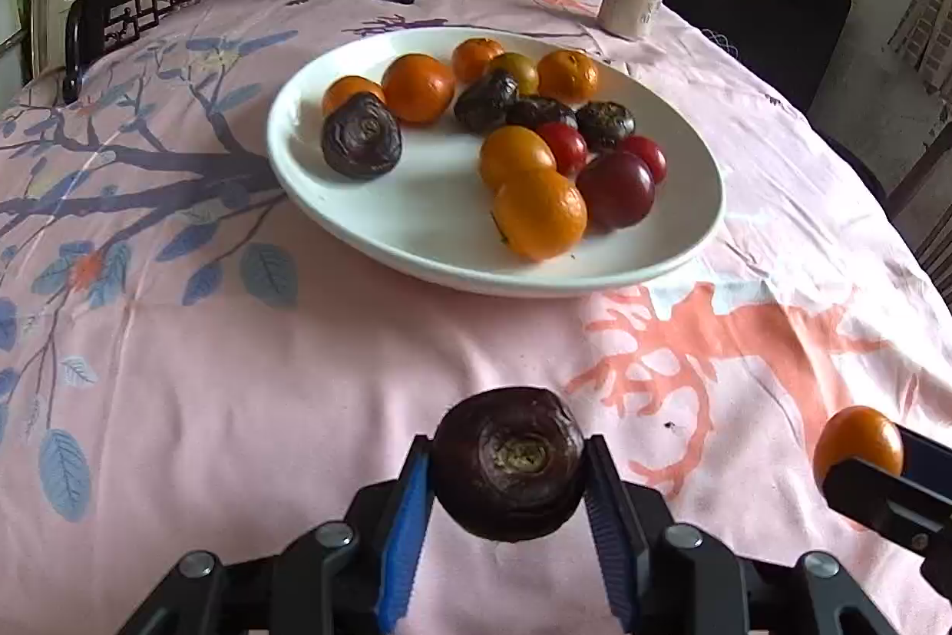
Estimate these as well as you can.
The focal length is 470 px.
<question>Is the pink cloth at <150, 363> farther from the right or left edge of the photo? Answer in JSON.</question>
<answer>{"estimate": "right"}</answer>
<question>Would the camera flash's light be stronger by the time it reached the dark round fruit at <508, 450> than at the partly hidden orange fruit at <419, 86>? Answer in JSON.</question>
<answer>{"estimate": "yes"}</answer>
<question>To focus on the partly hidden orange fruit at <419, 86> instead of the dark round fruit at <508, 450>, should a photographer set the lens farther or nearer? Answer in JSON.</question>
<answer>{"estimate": "farther"}</answer>
